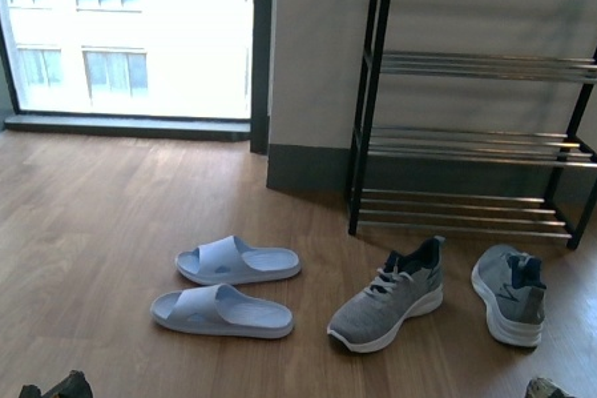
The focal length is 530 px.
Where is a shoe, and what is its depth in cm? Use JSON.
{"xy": [508, 284], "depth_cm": 91.9}
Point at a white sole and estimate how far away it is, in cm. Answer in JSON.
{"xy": [428, 301], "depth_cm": 95.1}
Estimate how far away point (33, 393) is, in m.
0.086
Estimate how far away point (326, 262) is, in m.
1.089
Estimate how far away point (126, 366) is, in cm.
82.3
